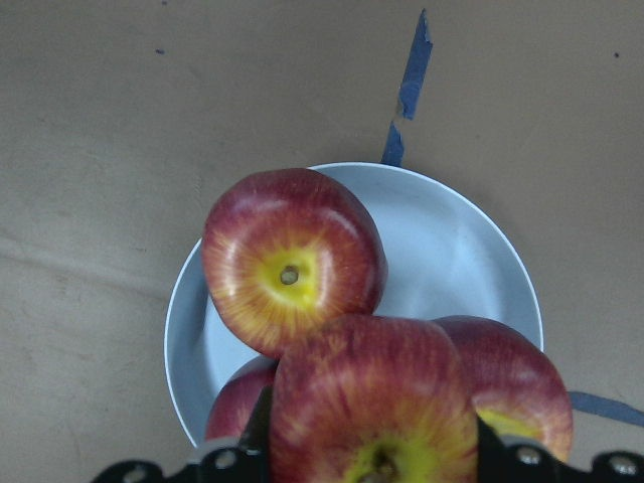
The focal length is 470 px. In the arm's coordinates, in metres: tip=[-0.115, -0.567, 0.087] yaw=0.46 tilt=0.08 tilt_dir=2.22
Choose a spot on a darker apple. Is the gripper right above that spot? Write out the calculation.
Darker apple: at (294, 261)
Where the gripper would land: (358, 411)
Gap right in the picture ≈ -0.023 m
Gap up in the picture ≈ 0.051 m
Picture right, in the arm's axes = (cos(yaw), sin(yaw)) = (cos(0.46), sin(0.46)) = (0.896, 0.444)
Picture up, in the arm's axes = (-sin(yaw), cos(yaw)) = (-0.444, 0.896)
Move = gap right × picture right + gap up × picture up = -0.023 × (0.896, 0.444) + 0.051 × (-0.444, 0.896) = (-0.043, 0.035) m
New position = tip + move = (-0.115, -0.567) + (-0.043, 0.035) = (-0.158, -0.532) m
Distance to move = √((-0.043)² + 0.035²) = 0.055 m
Lined up (within 0.02 m)? 0.055 ≥ 0.02, so no
